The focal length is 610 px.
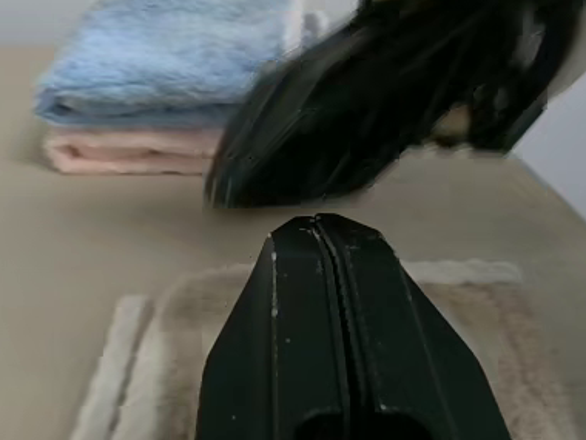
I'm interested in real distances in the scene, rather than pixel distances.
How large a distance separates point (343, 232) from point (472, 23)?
0.08 meters

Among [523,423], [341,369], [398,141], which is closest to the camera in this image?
[341,369]

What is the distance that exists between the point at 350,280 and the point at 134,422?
0.458 feet

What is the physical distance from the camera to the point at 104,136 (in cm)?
35.1

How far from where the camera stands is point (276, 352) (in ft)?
0.21

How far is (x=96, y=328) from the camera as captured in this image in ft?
0.74

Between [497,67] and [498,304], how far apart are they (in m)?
0.12

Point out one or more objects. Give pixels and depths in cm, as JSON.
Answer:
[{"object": "light-blue towel", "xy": [176, 45], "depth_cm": 31.7}]

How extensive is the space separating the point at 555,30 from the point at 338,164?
0.06 m

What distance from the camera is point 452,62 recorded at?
141mm

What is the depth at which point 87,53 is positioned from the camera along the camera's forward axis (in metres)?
0.32

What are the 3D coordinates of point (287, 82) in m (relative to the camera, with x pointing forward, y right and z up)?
(0.132, -0.001, 0.030)

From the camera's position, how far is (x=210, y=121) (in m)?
0.34

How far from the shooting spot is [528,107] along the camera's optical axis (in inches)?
5.94

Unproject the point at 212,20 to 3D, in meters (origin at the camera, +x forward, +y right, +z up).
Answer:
(0.332, -0.045, 0.112)

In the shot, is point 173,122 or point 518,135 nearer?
point 518,135

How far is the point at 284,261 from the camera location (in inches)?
3.12

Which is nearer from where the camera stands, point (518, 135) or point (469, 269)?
point (518, 135)
